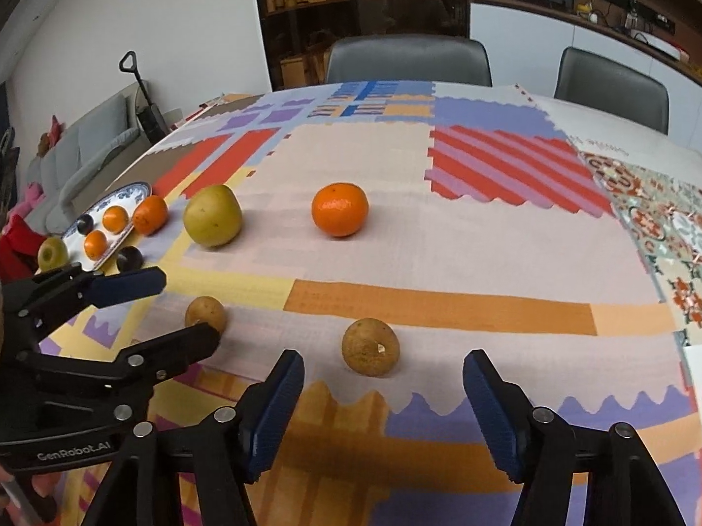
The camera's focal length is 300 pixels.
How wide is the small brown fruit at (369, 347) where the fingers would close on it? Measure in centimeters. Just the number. 2.6
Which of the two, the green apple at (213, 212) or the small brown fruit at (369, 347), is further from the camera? green apple
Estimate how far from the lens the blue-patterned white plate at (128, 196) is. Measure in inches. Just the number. 11.5
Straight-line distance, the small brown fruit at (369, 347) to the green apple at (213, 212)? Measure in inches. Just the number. 5.9
